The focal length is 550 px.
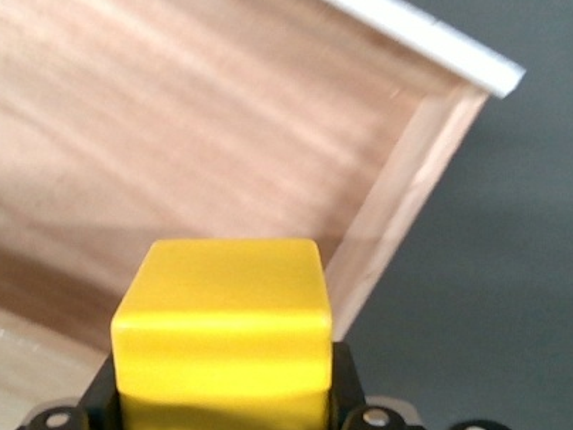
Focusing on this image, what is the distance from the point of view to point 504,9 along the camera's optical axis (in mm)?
362

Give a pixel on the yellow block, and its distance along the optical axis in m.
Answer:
[221,378], 0.127 m

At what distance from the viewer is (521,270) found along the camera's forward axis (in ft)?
1.39

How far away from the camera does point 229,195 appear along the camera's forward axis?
0.28 metres

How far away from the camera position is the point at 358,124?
0.888ft

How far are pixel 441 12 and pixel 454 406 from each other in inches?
12.22

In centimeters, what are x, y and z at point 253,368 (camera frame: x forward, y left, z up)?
(12.6, 0.8, -3.5)

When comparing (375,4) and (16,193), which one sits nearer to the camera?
(375,4)

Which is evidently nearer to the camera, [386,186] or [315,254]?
[315,254]

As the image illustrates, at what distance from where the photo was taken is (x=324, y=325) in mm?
125

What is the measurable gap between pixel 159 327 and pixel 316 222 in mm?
167

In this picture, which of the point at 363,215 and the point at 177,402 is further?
the point at 363,215

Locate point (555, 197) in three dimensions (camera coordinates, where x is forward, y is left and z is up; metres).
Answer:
(0.406, -0.194, 0.013)

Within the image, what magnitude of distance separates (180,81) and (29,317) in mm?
149

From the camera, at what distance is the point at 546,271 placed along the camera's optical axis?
0.42 meters

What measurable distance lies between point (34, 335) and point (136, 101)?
12.6cm

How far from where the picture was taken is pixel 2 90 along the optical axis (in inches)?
10.03

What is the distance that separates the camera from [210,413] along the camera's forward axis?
0.427 feet
